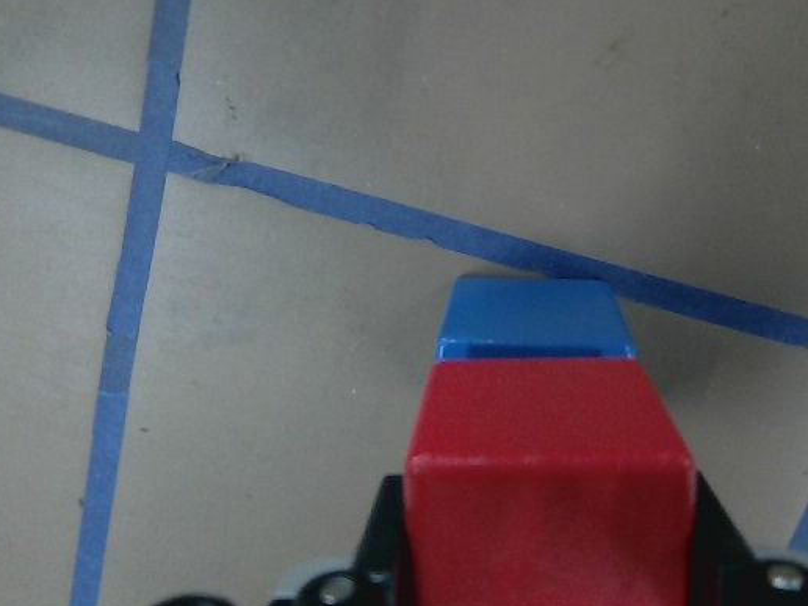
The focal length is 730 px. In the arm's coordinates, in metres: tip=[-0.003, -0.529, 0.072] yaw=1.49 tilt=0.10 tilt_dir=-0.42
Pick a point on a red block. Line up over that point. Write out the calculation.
Red block: pixel (550, 467)
Where the gripper would land: (539, 511)
Error right in the picture ~ 0.001 m
Error up in the picture ~ 0.025 m
Picture right, in the arm's axes = (cos(yaw), sin(yaw)) = (cos(1.49), sin(1.49)) = (0.081, 0.997)
Picture up, in the arm's axes = (-sin(yaw), cos(yaw)) = (-0.997, 0.081)
Move = error right * picture right + error up * picture up = 0.001 * (0.081, 0.997) + 0.025 * (-0.997, 0.081) = (-0.025, 0.003) m
Target = tip + move = (-0.003, -0.529) + (-0.025, 0.003) = (-0.028, -0.526) m
Length of the move = sqrt((-0.025)**2 + 0.003**2) = 0.025 m
Already lined up (within 0.02 m)? 0.025 >= 0.02, so no
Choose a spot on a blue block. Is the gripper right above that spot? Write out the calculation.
Blue block: pixel (501, 318)
Where the gripper would land: (539, 511)
Error right in the picture ~ -0.009 m
Error up in the picture ~ 0.032 m
Picture right, in the arm's axes = (cos(yaw), sin(yaw)) = (cos(1.49), sin(1.49)) = (0.081, 0.997)
Picture up, in the arm's axes = (-sin(yaw), cos(yaw)) = (-0.997, 0.081)
Move = error right * picture right + error up * picture up = -0.009 * (0.081, 0.997) + 0.032 * (-0.997, 0.081) = (-0.033, -0.006) m
Target = tip + move = (-0.003, -0.529) + (-0.033, -0.006) = (-0.036, -0.535) m
Length of the move = sqrt((-0.033)**2 + (-0.006)**2) = 0.034 m
Lined up (within 0.02 m)? 0.034 >= 0.02, so no
